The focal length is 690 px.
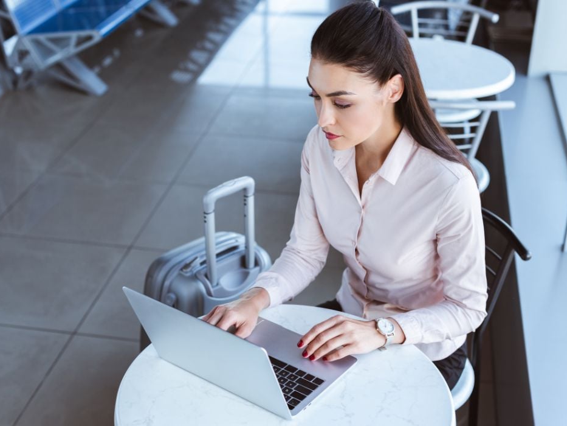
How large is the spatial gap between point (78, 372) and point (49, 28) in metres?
2.84

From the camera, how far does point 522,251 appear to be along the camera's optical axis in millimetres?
1627

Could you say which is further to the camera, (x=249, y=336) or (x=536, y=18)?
(x=536, y=18)

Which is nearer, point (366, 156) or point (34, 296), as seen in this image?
point (366, 156)

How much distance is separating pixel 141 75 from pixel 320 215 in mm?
3739

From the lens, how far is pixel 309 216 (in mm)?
1719

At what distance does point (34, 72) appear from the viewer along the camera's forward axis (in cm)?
497

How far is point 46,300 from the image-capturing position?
2823 mm

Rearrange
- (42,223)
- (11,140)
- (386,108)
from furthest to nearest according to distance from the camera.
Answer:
(11,140) > (42,223) > (386,108)

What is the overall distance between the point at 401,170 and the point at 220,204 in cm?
205

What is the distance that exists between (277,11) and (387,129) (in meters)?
5.25

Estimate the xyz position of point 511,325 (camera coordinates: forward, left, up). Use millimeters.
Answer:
(2258, -742, -367)

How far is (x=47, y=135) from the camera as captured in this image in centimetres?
419

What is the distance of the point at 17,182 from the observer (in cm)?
367

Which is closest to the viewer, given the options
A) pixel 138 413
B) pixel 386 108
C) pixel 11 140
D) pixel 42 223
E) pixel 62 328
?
pixel 138 413

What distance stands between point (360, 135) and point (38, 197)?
8.30ft

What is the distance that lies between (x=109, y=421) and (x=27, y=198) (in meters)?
1.65

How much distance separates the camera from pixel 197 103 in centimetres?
464

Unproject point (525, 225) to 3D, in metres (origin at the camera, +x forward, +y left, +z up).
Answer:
(2.59, -0.90, -0.05)

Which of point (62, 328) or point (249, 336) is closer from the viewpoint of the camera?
point (249, 336)

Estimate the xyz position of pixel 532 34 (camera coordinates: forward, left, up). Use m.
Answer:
(4.72, -1.69, 1.21)

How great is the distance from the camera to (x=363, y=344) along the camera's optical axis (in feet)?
4.52

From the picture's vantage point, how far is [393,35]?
55.4 inches
